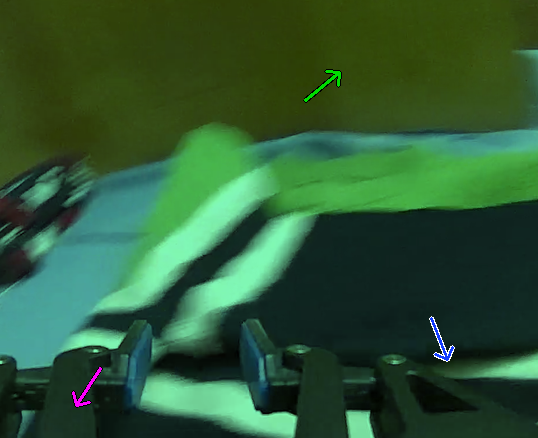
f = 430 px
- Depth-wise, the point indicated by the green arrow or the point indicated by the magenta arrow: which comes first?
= point indicated by the magenta arrow
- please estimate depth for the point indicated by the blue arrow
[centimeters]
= 17.9
